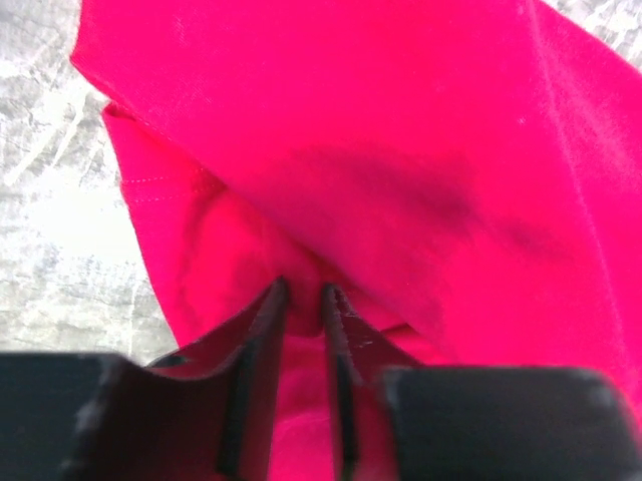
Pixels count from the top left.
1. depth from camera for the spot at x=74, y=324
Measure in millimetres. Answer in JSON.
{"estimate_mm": 146}
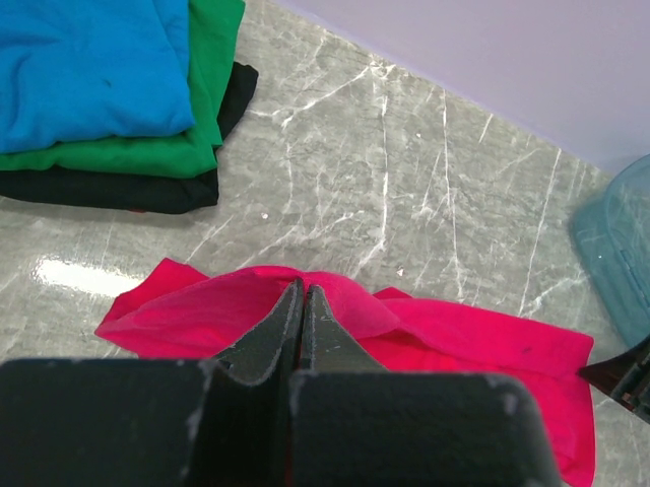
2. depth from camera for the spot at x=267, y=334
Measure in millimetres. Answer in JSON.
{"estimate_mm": 96}
